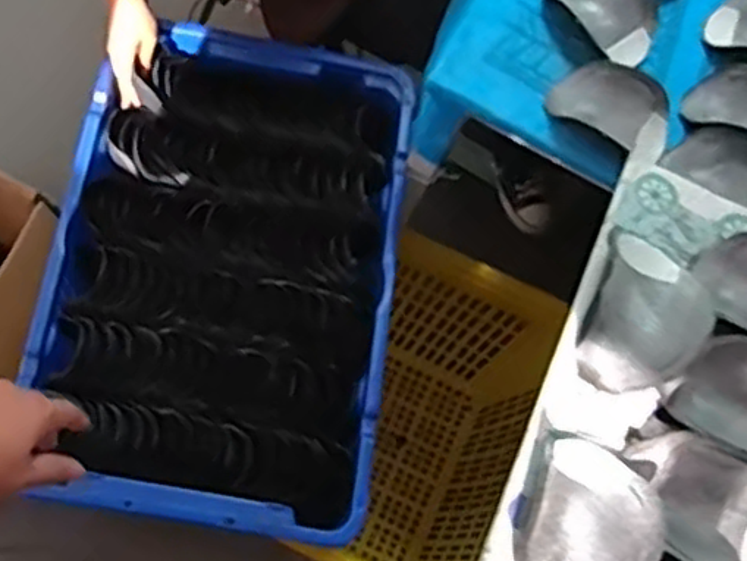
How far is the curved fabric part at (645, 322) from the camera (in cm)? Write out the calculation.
Edges: (658, 249), (610, 393)
Physical size ≈ 12.7 cm
Size in pixels = √((658 − 610)² + (393 − 249)²) = 152 px
Focal length ≈ 900 px
Distance = focal length × physical size ÷ size in pixels = 900 × 12.7 ÷ 152 = 75.2 cm
